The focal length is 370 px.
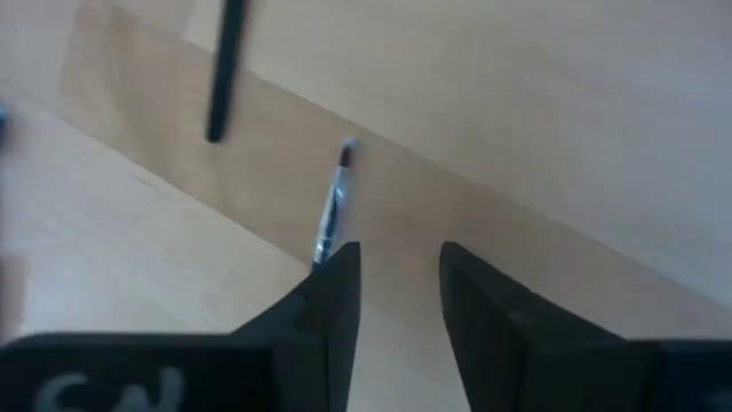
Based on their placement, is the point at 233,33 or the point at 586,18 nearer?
the point at 586,18

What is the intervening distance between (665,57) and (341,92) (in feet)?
0.273

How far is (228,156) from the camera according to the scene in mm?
123

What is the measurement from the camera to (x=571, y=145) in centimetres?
9.8

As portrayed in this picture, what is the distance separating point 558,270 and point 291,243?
79 millimetres

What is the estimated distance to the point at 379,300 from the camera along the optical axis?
0.115m

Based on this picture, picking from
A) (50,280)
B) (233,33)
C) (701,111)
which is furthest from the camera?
(50,280)

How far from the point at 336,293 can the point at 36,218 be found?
144 mm

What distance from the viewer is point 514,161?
102 mm

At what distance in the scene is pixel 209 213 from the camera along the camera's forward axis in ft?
0.417

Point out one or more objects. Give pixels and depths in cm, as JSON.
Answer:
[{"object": "thin brush", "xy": [335, 206], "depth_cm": 11.6}]

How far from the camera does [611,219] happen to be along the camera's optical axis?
97mm

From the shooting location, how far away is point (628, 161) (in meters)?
0.095

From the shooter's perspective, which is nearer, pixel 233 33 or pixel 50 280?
pixel 233 33

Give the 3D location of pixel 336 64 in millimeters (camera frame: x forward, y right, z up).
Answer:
(111, -7, 43)

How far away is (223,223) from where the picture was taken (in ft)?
0.414

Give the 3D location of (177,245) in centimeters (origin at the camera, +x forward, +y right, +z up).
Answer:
(13.2, -6.5, -1.3)

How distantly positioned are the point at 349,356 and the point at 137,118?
0.110 meters
